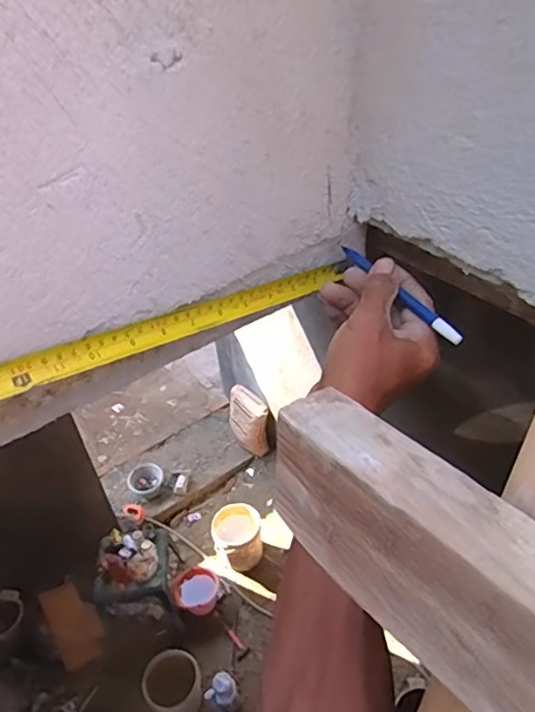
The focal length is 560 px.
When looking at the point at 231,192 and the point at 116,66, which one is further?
the point at 231,192

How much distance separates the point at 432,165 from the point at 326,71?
102 mm

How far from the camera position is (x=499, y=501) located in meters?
0.197

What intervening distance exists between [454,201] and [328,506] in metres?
0.275

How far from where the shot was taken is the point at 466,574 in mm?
174

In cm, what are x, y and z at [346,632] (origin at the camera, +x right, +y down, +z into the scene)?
(4.6, 16.1, 32.8)

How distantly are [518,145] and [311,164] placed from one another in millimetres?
152

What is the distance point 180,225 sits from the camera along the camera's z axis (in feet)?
1.293

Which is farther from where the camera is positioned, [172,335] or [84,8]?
[172,335]

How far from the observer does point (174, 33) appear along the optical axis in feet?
1.083

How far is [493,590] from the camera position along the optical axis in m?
0.167

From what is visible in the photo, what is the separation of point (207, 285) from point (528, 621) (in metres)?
0.328

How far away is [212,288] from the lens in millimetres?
440

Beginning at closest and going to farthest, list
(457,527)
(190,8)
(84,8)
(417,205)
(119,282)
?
(457,527) < (84,8) < (190,8) < (119,282) < (417,205)

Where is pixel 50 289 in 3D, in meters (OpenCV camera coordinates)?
(-0.138, -0.042, 0.359)

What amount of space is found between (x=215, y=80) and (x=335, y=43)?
100mm

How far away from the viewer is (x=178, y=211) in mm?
388

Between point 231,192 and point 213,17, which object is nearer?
point 213,17

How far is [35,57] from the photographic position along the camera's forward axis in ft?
0.958

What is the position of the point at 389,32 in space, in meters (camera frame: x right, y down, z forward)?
(0.083, -0.220, 0.383)

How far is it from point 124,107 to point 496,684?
33.2 centimetres

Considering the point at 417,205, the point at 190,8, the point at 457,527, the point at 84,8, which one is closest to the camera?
the point at 457,527

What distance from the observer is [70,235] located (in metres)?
0.351
